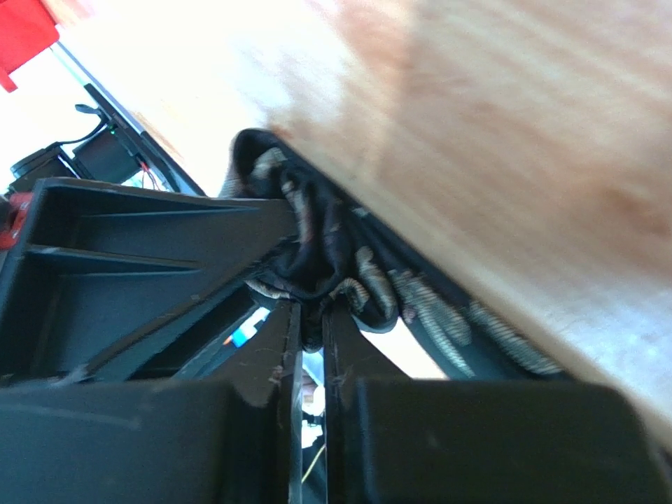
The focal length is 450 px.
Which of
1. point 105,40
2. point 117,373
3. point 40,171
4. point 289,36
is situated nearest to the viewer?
point 289,36

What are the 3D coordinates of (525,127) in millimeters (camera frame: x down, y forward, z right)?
(-18, 67, 28)

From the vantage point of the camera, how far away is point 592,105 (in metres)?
0.06

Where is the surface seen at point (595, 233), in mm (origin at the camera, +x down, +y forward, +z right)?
(-3, 70, 39)

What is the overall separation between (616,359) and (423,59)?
6.6 cm

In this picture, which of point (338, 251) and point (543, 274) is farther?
point (338, 251)

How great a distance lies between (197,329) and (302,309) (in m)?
0.04

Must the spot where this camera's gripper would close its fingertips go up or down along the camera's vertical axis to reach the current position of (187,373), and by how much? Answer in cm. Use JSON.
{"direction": "down", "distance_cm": 2.5}

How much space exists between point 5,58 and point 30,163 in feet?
0.35

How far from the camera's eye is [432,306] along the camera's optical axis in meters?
0.12

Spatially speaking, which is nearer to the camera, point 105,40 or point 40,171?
point 105,40

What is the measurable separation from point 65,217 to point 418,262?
0.364 ft

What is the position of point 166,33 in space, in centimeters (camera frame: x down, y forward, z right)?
(-8.5, 17.1, -6.6)

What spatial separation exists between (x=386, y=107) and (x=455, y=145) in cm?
1.8

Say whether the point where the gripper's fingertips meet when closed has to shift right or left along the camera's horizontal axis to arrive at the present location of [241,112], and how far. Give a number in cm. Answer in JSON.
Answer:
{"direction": "left", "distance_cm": 2.8}

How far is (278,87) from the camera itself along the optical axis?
12.4 cm

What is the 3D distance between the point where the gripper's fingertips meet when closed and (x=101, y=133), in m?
0.48

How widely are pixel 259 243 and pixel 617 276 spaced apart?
9.4 centimetres

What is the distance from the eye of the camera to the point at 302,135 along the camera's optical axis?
5.29 inches

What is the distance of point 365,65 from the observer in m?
0.09

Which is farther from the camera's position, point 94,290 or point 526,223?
point 94,290

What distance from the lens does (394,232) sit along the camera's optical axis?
0.13m

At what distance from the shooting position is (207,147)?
0.839 feet

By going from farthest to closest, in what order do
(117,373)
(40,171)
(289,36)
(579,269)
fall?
(40,171) > (117,373) > (289,36) > (579,269)

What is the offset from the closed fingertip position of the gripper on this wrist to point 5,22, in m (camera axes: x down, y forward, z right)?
(-0.224, 0.242, -0.292)

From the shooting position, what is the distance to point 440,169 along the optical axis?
0.09 m

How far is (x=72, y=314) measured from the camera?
0.425 ft
